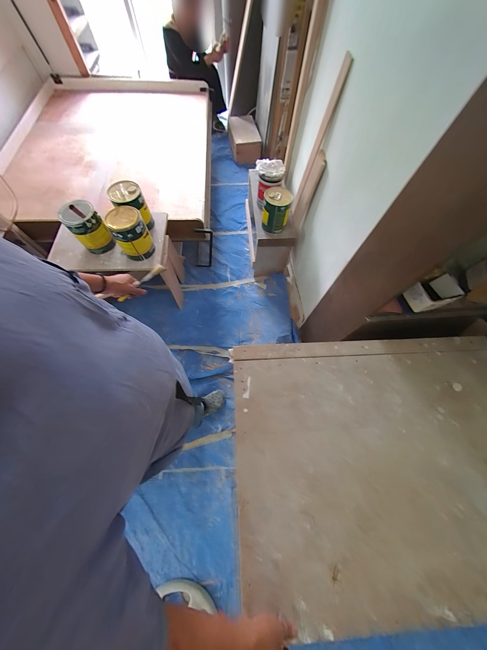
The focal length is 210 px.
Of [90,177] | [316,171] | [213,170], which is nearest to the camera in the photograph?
[316,171]

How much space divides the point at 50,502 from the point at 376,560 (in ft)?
2.27

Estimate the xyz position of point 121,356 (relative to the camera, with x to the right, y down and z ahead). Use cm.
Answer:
(-16.6, 4.2, 28.4)

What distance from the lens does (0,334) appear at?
159 mm

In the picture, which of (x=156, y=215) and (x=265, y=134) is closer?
(x=156, y=215)

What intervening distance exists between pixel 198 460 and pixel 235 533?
1.291 ft

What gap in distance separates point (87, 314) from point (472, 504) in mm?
948

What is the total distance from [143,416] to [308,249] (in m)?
1.47

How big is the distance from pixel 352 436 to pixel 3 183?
1973mm

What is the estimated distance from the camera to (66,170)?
1.55m

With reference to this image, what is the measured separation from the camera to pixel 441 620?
0.44m

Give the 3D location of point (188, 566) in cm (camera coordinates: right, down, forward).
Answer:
(-27.7, 122.0, 105.7)

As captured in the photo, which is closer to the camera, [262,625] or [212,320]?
[262,625]

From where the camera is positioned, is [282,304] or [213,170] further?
[213,170]

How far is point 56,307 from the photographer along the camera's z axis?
0.724ft

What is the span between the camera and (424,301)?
672mm

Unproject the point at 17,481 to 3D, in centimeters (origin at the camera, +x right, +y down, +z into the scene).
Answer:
(-15.4, 10.6, 14.2)

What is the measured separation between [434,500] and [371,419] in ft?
0.70

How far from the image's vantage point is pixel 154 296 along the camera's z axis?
159.1 centimetres

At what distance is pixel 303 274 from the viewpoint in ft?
5.06

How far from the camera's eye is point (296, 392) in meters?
0.67

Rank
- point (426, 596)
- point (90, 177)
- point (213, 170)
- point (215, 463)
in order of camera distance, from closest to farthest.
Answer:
point (426, 596) < point (215, 463) < point (90, 177) < point (213, 170)

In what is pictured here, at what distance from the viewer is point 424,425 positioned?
62.3cm
